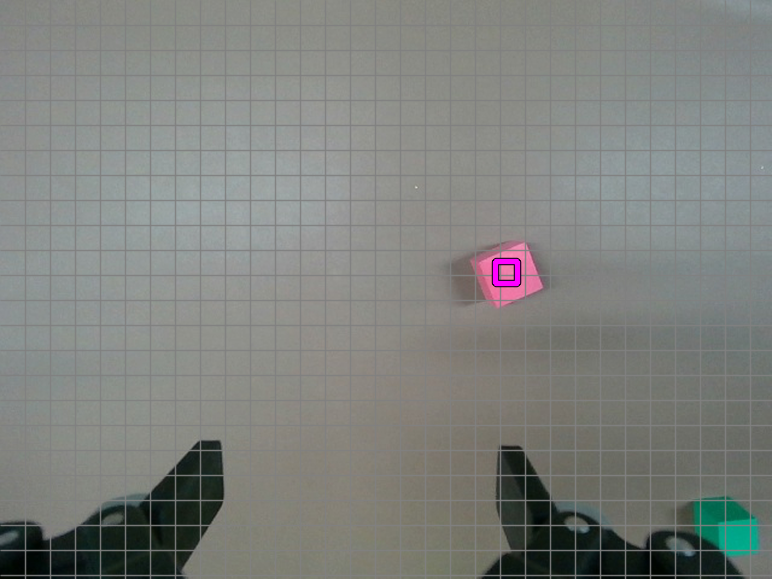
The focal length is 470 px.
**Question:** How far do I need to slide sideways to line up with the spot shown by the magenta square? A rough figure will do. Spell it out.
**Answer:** Right: one hundred forty-six millimetres

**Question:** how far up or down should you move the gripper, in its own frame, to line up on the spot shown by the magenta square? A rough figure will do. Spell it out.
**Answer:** Up: fifty-four millimetres

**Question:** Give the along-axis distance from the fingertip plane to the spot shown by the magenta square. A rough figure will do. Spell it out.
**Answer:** Three hundred eighty-five millimetres

